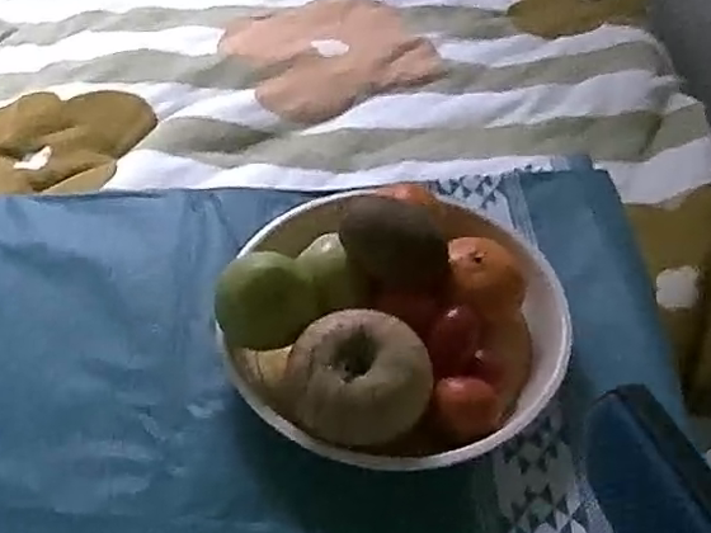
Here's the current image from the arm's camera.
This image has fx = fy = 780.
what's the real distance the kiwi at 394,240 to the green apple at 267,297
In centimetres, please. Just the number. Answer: 7.3
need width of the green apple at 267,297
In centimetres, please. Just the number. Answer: 5.3
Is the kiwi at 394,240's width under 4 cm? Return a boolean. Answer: False
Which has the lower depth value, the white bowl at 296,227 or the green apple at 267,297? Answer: green apple
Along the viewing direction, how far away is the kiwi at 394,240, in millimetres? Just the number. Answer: 401
